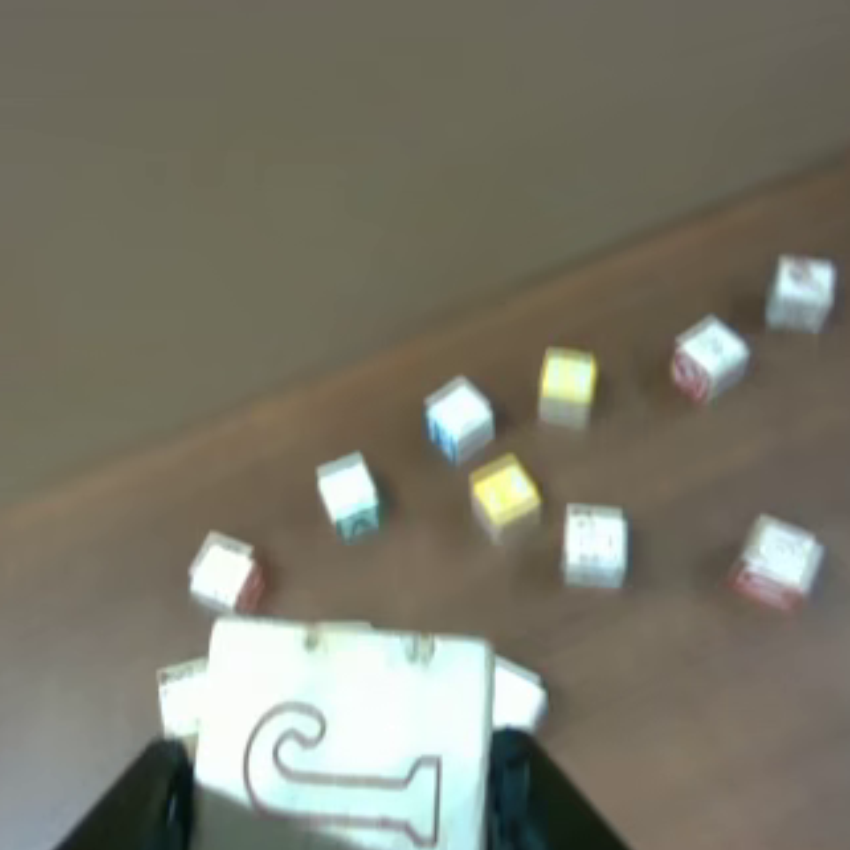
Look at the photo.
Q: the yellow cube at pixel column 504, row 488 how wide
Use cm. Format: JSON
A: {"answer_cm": 3.7}
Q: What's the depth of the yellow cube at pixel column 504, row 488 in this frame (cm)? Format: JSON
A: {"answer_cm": 48.9}
